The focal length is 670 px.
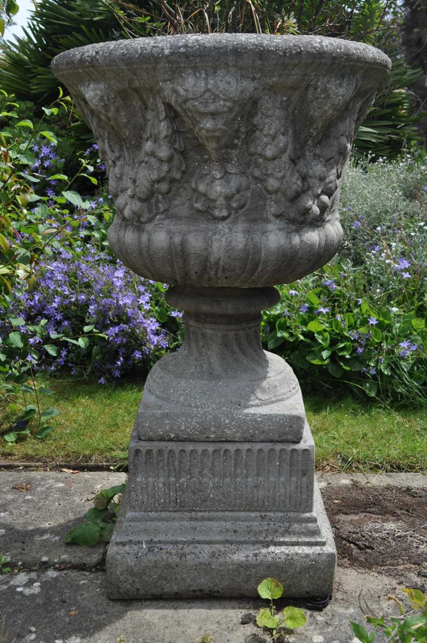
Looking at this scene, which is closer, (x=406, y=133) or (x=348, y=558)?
(x=348, y=558)

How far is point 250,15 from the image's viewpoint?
10.6 feet

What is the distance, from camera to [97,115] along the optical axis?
201cm

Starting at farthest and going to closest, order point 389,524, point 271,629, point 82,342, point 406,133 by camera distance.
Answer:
point 406,133 > point 82,342 > point 389,524 > point 271,629

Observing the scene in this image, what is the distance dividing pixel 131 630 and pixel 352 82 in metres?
1.71

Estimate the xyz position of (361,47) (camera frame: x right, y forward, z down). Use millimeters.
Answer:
(407, 1835, -752)

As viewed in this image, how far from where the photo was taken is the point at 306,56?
5.63 ft

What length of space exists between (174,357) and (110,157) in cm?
76

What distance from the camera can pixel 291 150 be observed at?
1.88 m

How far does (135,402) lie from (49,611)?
1.61 meters

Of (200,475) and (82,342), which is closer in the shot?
(200,475)

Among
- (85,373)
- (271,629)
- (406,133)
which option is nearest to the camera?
(271,629)

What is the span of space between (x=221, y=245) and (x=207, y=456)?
2.29ft

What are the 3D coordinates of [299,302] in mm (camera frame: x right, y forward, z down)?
(498, 3879, -110)

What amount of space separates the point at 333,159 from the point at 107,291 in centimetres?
218

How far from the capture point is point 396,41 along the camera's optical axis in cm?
859

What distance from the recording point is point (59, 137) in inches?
232

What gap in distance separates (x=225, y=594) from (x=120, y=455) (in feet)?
3.27

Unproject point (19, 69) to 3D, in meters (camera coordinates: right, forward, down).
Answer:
(-1.95, 6.72, -2.53)

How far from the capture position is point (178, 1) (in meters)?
2.45

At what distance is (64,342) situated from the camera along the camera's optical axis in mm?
4039

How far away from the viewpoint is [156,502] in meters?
2.18
